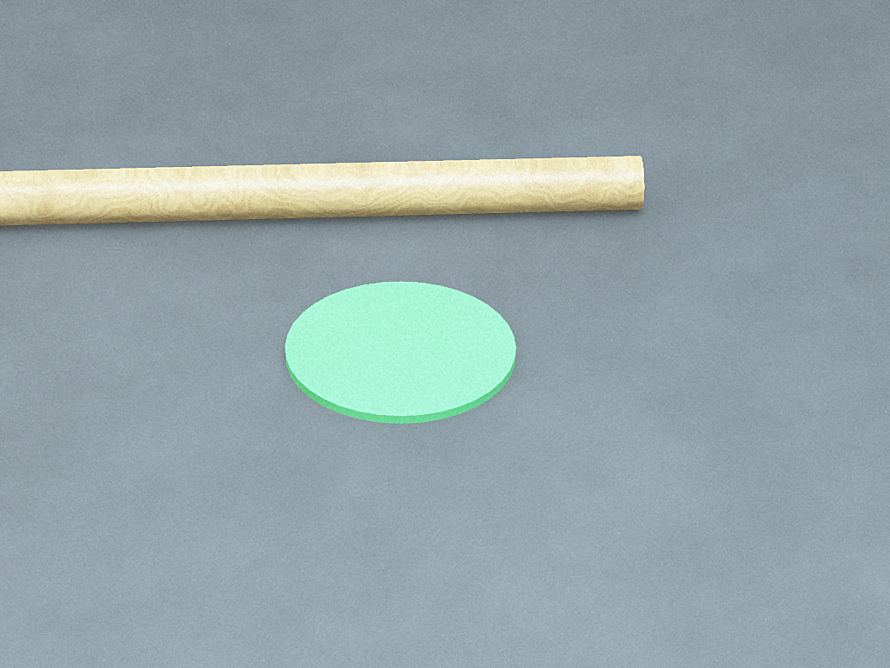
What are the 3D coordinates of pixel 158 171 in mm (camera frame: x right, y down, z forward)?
(-131, -74, 1328)

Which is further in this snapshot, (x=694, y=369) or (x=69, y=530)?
(x=694, y=369)

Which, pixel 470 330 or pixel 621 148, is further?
pixel 621 148

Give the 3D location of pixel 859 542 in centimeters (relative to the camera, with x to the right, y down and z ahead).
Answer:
(16.5, 8.3, 115.5)

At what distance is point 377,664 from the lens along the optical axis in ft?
3.586

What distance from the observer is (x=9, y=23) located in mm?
1491

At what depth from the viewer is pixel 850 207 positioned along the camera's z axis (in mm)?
1357

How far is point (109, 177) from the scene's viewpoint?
52.11 inches

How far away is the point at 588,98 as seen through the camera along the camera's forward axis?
143.5 cm

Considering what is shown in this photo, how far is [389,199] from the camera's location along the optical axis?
4.363 feet

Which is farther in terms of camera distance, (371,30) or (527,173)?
(371,30)

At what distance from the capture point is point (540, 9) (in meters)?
1.509

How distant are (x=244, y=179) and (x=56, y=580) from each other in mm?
264

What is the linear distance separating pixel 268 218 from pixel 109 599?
27.0 cm

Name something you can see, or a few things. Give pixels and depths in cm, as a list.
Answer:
- coaster [400, 352]: 125.1 cm

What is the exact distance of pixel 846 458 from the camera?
1.200 m

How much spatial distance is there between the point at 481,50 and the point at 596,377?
0.286 metres

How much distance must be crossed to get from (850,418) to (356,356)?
0.212m
